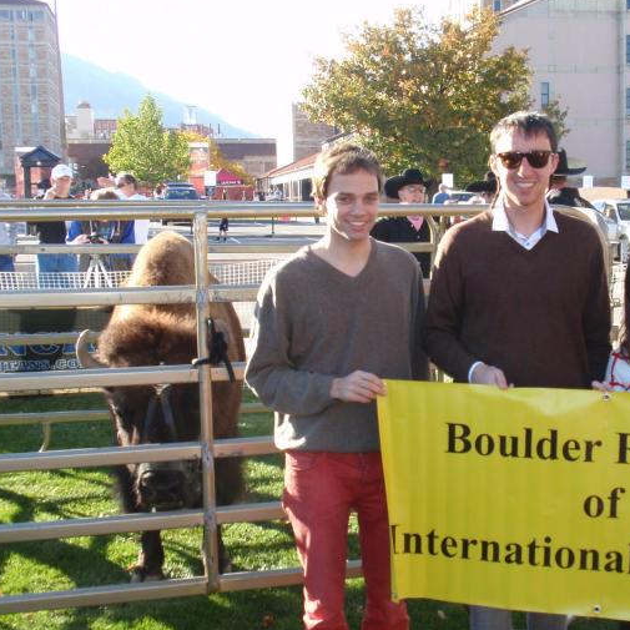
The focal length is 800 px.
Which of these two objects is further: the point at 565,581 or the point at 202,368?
the point at 202,368

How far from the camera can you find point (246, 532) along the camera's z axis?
5080mm

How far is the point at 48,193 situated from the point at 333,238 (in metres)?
8.82

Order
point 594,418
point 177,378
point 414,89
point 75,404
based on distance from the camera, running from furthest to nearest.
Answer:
point 414,89 > point 75,404 > point 177,378 > point 594,418

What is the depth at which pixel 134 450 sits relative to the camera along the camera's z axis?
3706 mm

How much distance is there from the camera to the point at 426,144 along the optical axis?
97.3ft

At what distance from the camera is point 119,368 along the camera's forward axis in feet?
12.2

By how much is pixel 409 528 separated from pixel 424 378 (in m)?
0.57

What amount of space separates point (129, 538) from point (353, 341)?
2.83 meters

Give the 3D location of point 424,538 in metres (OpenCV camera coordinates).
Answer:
(0.41, 0.83, 2.97)

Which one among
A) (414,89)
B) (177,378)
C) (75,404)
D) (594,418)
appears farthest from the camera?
(414,89)

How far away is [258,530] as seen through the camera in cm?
510

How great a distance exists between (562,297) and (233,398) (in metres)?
2.52

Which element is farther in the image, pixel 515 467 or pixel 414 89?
pixel 414 89

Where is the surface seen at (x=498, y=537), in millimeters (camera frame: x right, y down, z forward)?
(674, 817, 2953)

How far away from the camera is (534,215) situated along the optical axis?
2.82m

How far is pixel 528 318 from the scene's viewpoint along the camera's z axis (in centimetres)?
278

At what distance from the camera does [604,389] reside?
2.81 m

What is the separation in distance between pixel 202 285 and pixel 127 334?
814mm

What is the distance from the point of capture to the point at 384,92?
30.8 metres

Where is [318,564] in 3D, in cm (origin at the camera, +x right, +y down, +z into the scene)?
(1, 88, 281)

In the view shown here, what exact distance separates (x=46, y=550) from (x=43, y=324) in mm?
3200

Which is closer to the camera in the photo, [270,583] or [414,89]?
[270,583]
